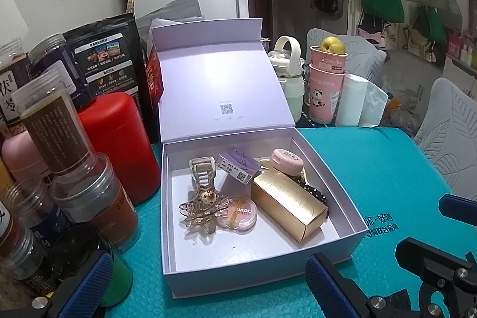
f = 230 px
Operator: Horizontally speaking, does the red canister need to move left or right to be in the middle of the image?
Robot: Right.
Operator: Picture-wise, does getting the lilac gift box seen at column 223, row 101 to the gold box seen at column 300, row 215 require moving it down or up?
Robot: Down.
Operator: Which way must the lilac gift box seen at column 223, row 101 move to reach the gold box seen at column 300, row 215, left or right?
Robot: Right.
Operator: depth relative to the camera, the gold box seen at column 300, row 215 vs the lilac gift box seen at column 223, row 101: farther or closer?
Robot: Closer.
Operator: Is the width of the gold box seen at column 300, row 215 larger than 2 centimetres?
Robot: Yes.
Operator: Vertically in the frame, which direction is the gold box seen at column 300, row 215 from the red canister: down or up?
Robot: Down.
